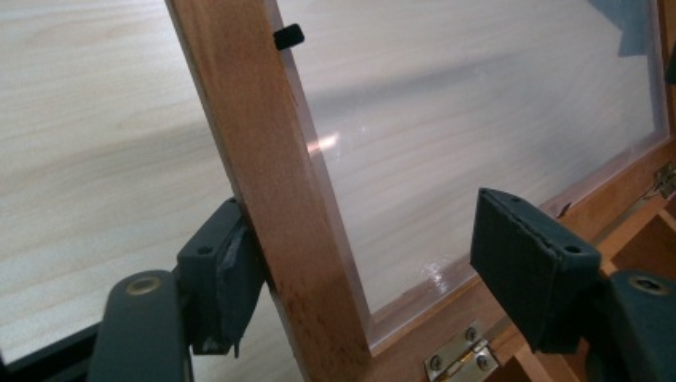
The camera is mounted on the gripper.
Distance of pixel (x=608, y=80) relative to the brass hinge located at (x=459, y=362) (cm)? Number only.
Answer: 38.6
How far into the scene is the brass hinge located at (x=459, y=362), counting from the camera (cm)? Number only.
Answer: 9.1
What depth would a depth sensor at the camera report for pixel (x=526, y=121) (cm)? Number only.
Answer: 26.7
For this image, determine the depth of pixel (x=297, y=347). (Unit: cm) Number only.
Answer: 8.2
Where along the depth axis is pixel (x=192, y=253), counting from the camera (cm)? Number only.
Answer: 6.6
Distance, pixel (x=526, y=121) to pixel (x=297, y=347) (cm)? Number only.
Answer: 25.8
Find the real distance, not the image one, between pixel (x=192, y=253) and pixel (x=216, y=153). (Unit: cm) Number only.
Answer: 11.3
